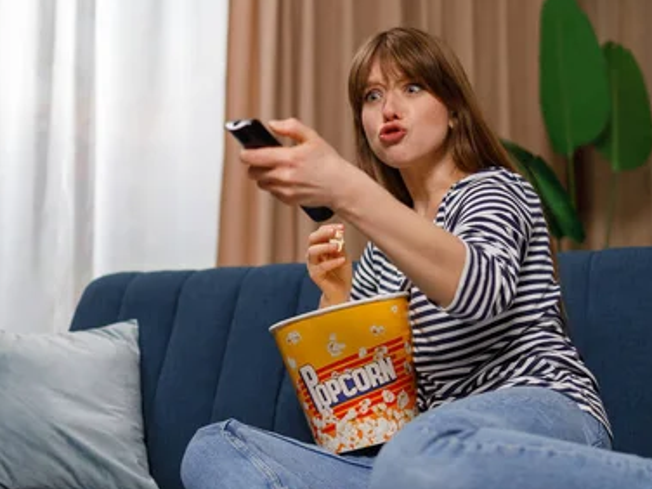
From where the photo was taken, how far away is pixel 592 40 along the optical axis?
3450 millimetres

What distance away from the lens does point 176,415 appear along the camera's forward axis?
221 centimetres

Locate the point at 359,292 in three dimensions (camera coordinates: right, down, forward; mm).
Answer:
(54, 76, 1824)

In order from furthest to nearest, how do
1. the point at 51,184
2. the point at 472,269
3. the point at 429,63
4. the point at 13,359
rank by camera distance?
the point at 51,184, the point at 13,359, the point at 429,63, the point at 472,269

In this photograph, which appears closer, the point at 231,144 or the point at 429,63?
the point at 429,63

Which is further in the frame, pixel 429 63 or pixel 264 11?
pixel 264 11

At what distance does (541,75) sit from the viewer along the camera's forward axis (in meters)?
3.51

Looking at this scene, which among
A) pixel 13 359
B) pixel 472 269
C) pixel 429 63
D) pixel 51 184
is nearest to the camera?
pixel 472 269

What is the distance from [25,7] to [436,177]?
164 centimetres

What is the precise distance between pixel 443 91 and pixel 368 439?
52cm

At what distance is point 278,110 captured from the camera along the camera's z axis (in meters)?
3.33

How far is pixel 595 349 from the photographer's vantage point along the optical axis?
1.85m

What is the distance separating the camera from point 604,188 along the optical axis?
3.82 meters

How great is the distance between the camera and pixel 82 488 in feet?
6.78

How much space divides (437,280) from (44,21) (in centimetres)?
202

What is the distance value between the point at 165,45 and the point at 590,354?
180cm

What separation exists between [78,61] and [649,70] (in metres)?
1.80

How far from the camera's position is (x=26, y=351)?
2.14 metres

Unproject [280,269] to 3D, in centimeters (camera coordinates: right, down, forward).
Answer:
(-9, 5, 226)

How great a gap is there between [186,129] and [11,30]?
54 centimetres

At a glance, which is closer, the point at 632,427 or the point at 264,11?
the point at 632,427

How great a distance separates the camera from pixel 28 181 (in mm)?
2957

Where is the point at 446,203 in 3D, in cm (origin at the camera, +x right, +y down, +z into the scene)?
(17, -6, 158)
